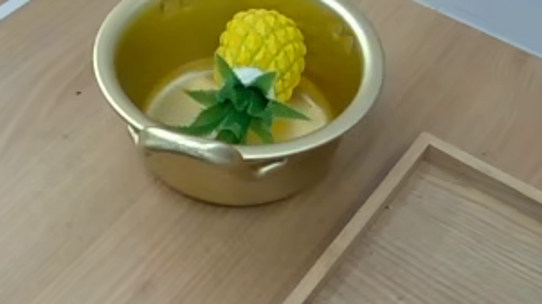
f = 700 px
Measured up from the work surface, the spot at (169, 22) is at five centimetres.
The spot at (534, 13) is three centimetres above the work surface.
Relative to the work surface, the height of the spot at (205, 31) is three centimetres.
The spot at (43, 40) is zero centimetres above the work surface.
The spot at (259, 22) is six centimetres above the work surface.
